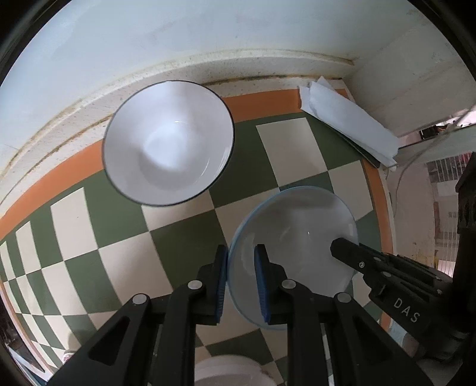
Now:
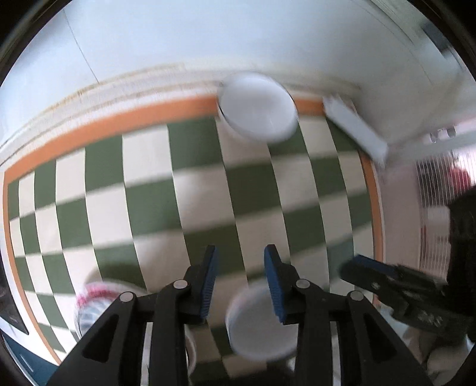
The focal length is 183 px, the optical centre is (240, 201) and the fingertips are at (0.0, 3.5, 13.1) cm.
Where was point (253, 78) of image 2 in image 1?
[153, 90]
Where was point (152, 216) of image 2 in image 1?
[94, 289]
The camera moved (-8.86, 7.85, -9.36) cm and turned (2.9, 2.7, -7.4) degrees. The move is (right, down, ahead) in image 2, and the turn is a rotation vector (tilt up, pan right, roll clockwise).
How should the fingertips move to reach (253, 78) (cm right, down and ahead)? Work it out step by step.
In image 1: (153, 90)
Lens distortion: too large to triangulate
Depth ≈ 23.0 cm
Right of the camera ≈ 2.0 cm
Down from the camera ≈ -18.6 cm
From the fingertips = (right, down, depth) − fingertips = (2.0, -18.6, 23.0) − (0.0, 3.5, 13.1) = (2.0, -22.1, 9.9) cm
Would closing now pinch that exact spot? no
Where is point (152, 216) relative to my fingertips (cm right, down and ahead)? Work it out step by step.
In image 1: (94, 289)
Lens distortion: too large to triangulate
Depth ≈ 23.8 cm
Right of the camera ≈ -12.5 cm
Down from the camera ≈ 2.2 cm
From the fingertips = (right, down, depth) − fingertips = (-12.5, 2.2, 23.8) − (0.0, 3.5, 13.1) = (-12.5, -1.3, 10.7) cm
Would closing now pinch that exact spot? no
